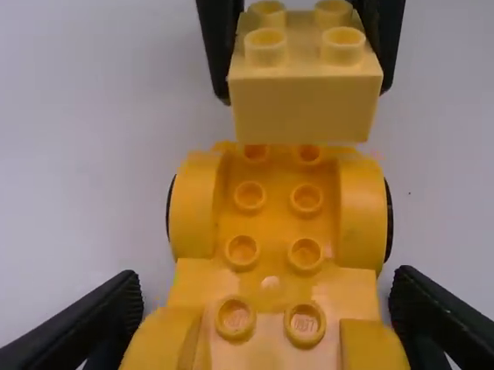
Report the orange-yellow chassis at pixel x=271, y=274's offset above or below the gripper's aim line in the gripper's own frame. up: 0.4 in
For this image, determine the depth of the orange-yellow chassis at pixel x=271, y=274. 3.4 in
